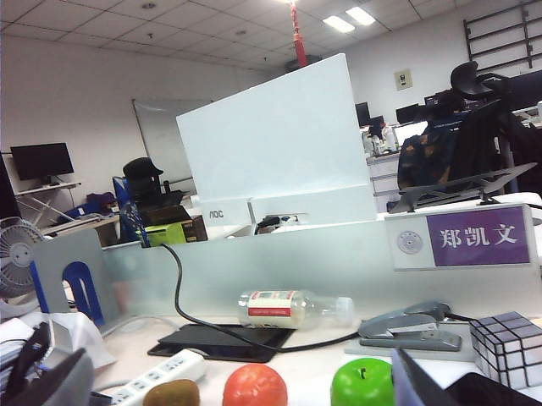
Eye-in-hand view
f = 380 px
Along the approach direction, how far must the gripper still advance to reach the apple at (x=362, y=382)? It's 16.8 cm.
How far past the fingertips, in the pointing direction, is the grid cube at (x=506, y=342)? The grid cube at (x=506, y=342): 21.2 cm.
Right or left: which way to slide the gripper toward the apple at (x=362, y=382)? Right!
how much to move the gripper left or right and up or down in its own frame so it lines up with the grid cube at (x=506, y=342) Move 24.7 cm to the right and 25.6 cm down.
